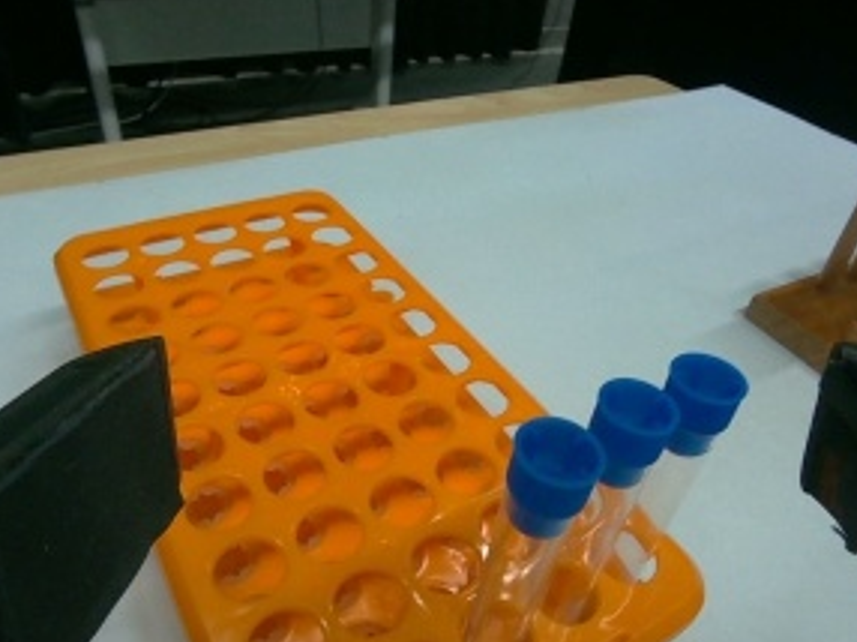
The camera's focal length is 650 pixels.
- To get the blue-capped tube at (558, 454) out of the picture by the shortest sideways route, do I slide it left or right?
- Right
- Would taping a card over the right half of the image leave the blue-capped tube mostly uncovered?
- No
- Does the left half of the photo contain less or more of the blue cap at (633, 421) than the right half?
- Less
